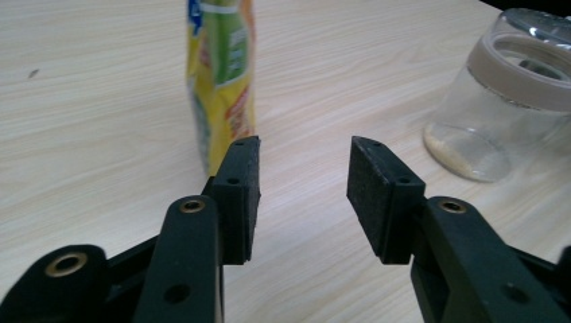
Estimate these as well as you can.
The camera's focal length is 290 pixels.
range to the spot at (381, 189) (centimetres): 8.4
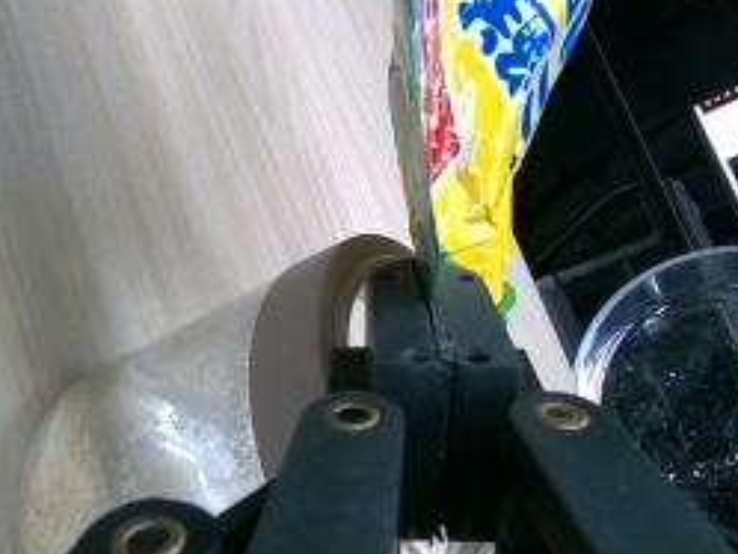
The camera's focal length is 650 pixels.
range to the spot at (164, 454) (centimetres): 13.3
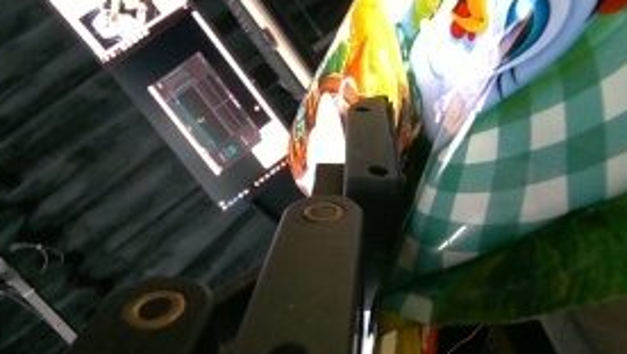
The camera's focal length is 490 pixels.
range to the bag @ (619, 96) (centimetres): 5.5
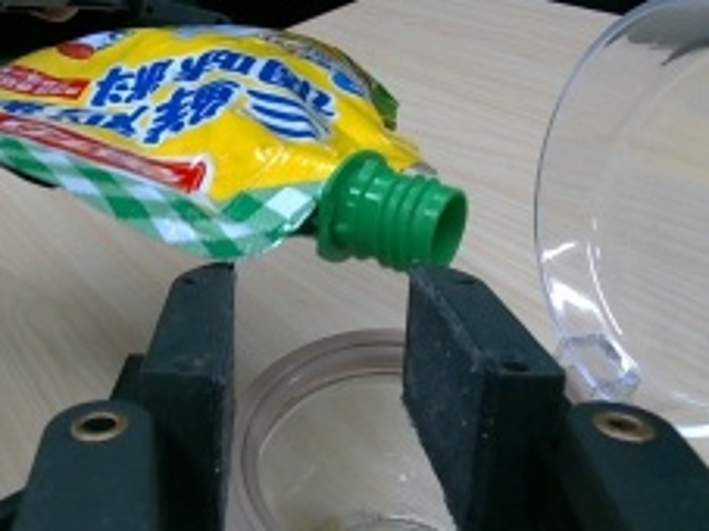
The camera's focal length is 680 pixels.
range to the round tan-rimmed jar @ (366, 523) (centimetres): 23.6
